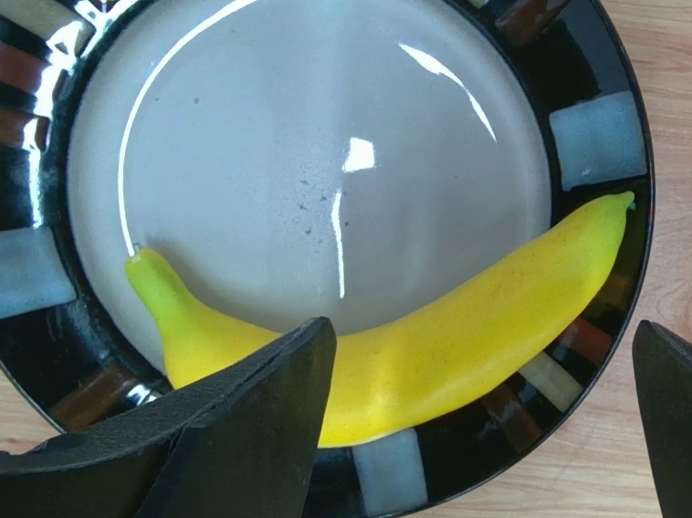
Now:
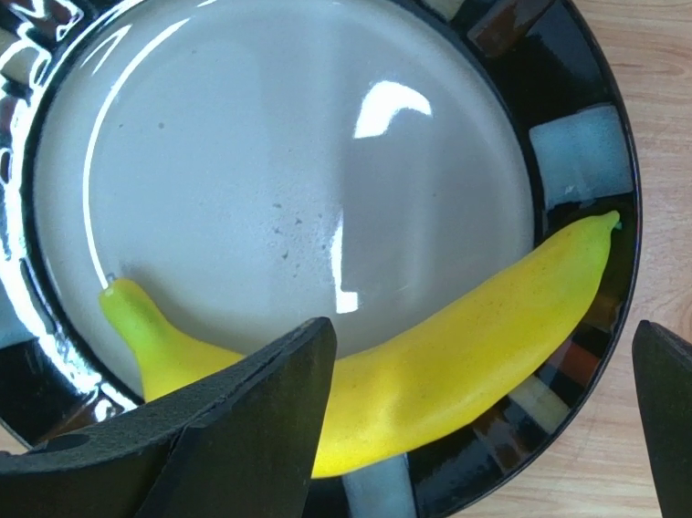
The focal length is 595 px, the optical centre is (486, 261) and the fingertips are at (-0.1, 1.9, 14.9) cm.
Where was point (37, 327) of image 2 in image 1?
[61, 294]
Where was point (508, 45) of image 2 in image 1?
[532, 33]
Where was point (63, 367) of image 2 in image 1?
[83, 335]
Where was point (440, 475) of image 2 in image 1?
[452, 450]
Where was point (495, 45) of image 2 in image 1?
[520, 33]
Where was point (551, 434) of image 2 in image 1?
[563, 413]
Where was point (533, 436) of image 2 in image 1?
[545, 414]
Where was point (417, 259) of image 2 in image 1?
[437, 236]
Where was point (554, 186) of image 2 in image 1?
[571, 169]
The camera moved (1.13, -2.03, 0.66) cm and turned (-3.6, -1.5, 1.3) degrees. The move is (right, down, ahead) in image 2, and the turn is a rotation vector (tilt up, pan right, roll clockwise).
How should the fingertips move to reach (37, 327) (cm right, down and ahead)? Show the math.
In image 1: (61, 294)
Lens distortion: small
Without the rotation = (61, 294) rotated by (3.6, 1.5, -1.3) degrees = (85, 266)
Parallax in y = 266 - 327 = -61 px
Pixels from centre = 266 - 261 = 5 px
Depth = (focal length * move down - pixels from centre * move ahead) / parallax = (595 * (-2.03) - 5 * 0.66) / (-61) = (-1207.85 - 3.3) / (-61) = -1211.15 / (-61) = 19.9 cm
Right of the camera: about -15.3 cm
Down from the camera: about 2.3 cm
From the fingertips = (right, down, depth) - fingertips = (-15.3, 2.3, 19.9) - (-0.1, 1.9, 14.9) = (-15.2, 0.4, 5.0) cm
If I closed now, would that point be between the fingertips? no
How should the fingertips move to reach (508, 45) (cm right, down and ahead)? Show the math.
In image 1: (532, 33)
Lens distortion: small
Without the rotation = (532, 33) rotated by (3.6, 1.5, -1.3) degrees = (543, -13)
Parallax in y = -13 - 45 = -58 px
Pixels from centre = -13 - 261 = -274 px
Depth = (focal length * move down - pixels from centre * move ahead) / parallax = (595 * (-2.03) - (-274) * 0.66) / (-58) = (-1207.85 - (-180.84)) / (-58) = -1027.01 / (-58) = 17.7 cm
Right of the camera = (x - centre x) * depth / focal length = (508 - 486) * 17.7 / 595 = 0.7 cm
Down from the camera = (y - centre y) * depth / focal length = (45 - 261) * 17.7 / 595 = -6.4 cm
From the fingertips = (right, down, depth) - fingertips = (0.7, -6.4, 17.7) - (-0.1, 1.9, 14.9) = (0.8, -8.3, 2.8) cm
If I closed now, would that point be between the fingertips? no
